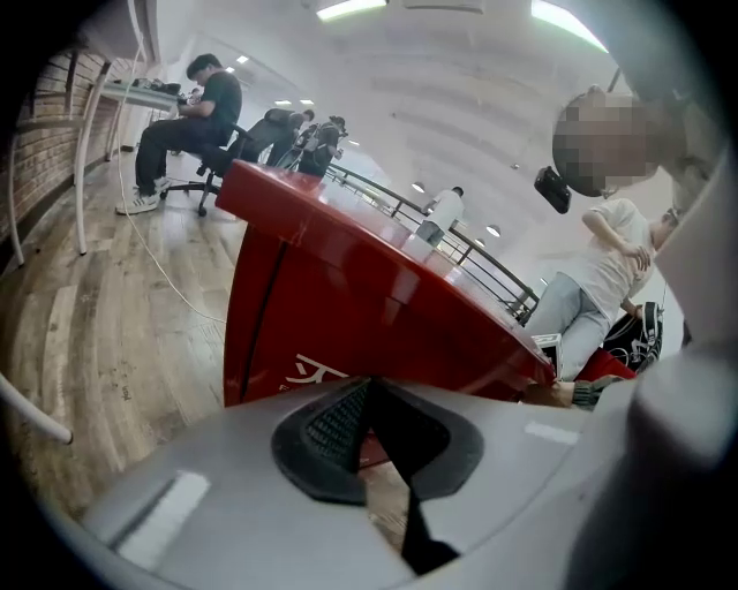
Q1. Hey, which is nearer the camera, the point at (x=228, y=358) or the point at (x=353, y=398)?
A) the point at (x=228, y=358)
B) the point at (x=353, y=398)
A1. B)

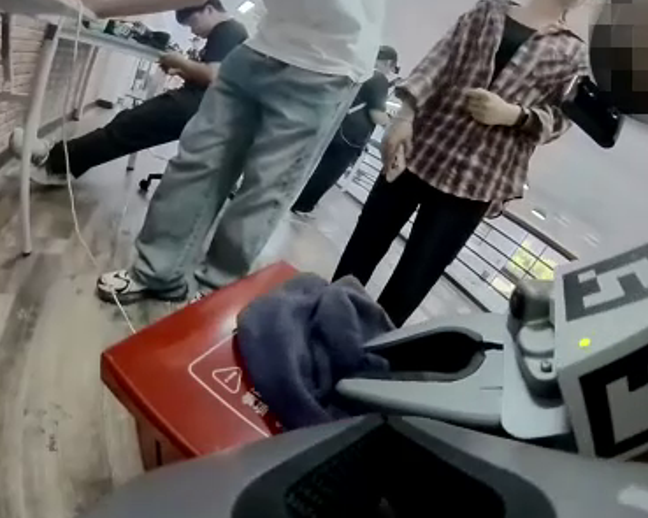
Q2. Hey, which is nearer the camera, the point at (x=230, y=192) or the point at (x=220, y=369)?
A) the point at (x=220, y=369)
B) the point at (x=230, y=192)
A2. A)

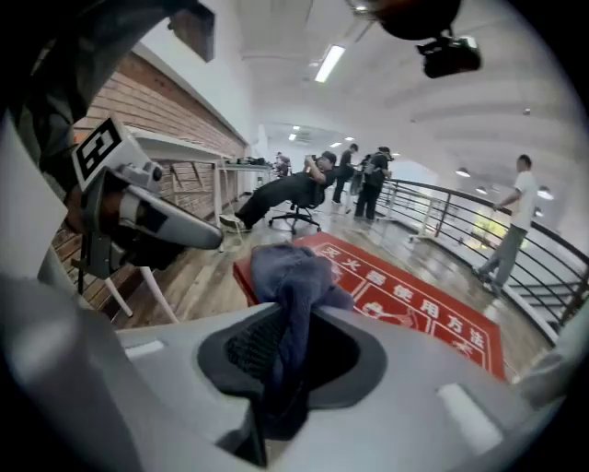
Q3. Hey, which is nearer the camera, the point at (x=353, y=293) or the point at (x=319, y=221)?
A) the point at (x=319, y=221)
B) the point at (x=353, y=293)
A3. B)

